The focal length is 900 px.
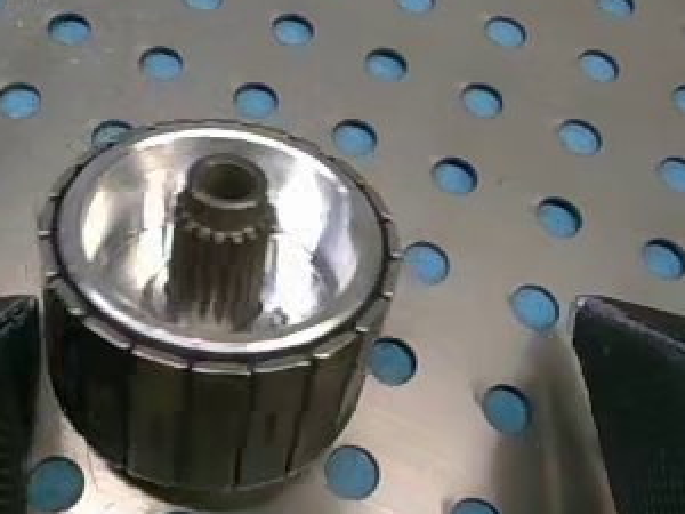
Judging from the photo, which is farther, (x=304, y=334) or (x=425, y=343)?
(x=425, y=343)

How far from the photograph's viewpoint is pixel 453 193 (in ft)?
0.426

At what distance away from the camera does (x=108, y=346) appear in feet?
0.270

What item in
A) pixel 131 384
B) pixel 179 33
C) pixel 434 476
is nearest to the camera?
pixel 131 384

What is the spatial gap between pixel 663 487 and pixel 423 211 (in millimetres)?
50

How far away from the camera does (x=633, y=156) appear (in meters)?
0.139

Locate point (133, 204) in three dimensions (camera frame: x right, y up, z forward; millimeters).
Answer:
(-21, 5, 89)

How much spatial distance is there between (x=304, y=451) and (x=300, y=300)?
0.019 m

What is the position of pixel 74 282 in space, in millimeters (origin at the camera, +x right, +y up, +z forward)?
(-25, -2, 82)

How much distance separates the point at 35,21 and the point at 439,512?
90 millimetres

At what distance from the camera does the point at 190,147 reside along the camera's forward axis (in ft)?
0.311

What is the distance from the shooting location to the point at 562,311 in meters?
0.123

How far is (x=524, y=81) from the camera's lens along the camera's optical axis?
14.3cm

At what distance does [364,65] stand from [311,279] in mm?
60

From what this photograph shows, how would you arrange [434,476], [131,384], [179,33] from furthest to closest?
[179,33] → [434,476] → [131,384]

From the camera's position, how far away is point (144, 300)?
0.084 metres

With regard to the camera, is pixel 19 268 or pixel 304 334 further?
pixel 19 268

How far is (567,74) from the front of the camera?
0.477 ft

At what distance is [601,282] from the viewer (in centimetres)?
12.7

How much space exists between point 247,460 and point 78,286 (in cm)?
2.5

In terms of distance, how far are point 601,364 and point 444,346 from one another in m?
0.022

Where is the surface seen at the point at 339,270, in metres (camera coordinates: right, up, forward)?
(0.000, -0.001, 0.088)

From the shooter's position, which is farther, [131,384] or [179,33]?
[179,33]
